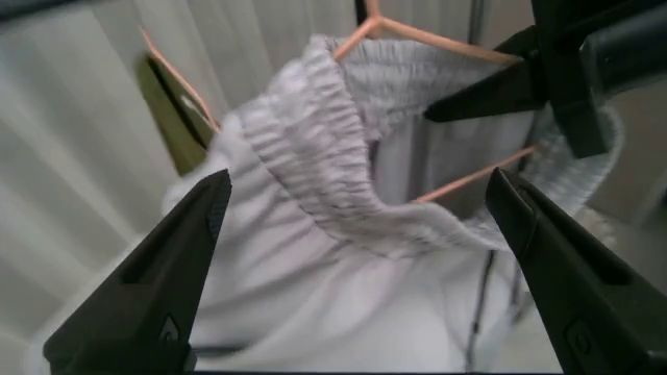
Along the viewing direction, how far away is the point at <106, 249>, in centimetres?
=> 110.8
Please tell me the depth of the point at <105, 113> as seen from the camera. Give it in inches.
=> 35.1
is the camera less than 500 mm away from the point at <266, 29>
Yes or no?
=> no
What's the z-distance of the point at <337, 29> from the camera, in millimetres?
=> 1172
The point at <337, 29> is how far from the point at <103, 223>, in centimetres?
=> 99.3
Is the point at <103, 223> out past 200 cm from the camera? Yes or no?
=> no
